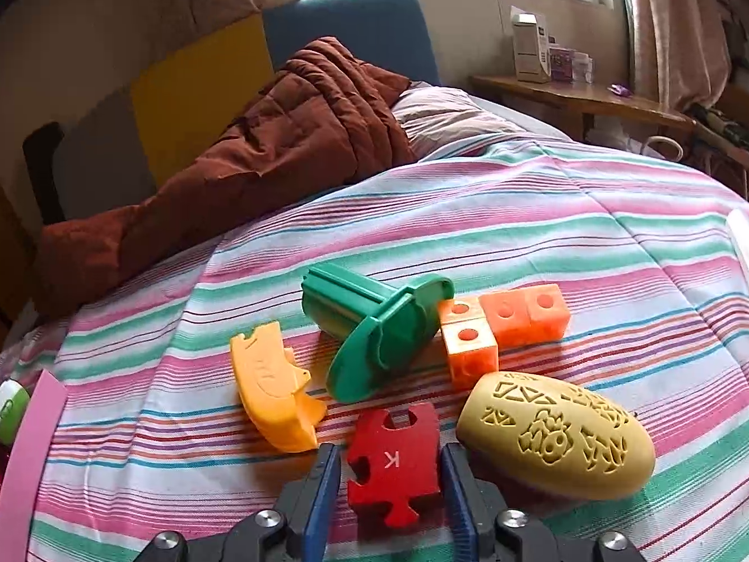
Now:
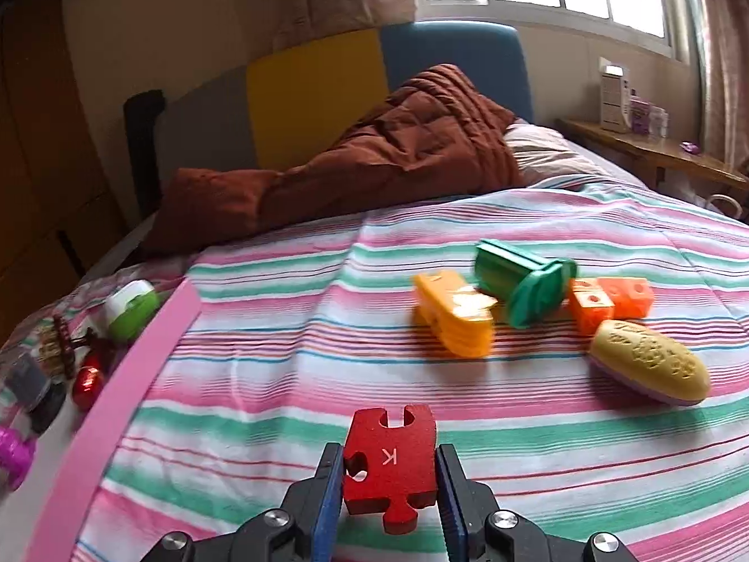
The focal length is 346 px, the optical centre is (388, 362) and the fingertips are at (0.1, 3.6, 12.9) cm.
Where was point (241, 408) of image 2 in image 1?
[94, 526]
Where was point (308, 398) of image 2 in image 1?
[138, 523]
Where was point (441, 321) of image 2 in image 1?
[248, 411]
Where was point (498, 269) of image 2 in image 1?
[329, 311]
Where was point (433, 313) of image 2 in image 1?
[244, 396]
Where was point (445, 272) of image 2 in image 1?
[262, 330]
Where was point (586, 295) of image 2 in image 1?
[458, 329]
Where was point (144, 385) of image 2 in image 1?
[29, 496]
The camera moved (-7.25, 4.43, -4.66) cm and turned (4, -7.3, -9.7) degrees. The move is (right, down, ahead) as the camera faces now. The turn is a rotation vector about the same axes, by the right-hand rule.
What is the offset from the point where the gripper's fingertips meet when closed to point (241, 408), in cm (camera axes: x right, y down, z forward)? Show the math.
Same point in image 1: (94, 526)
Lens distortion: too large to triangulate
Depth ≈ 17.9 cm
Right of the camera ≈ -8.2 cm
Down from the camera ≈ 2.6 cm
Offset = (right, down, depth) - fingertips = (-8.2, 2.6, 17.9) - (0.1, 3.6, 12.9) = (-8.3, -1.0, 5.0) cm
Between the fingers? no
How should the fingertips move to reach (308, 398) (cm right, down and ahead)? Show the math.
Same point in image 1: (138, 523)
Lens distortion: too large to triangulate
Depth ≈ 17.7 cm
Right of the camera = (x - centre x) × depth / focal length = (308 - 388) × 17.7 / 346 = -4.1 cm
Down from the camera = (y - centre y) × depth / focal length = (398 - 362) × 17.7 / 346 = 1.8 cm
Offset = (right, down, depth) - fingertips = (-4.1, 1.8, 17.7) - (0.1, 3.6, 12.9) = (-4.2, -1.8, 4.8) cm
Between the fingers? no
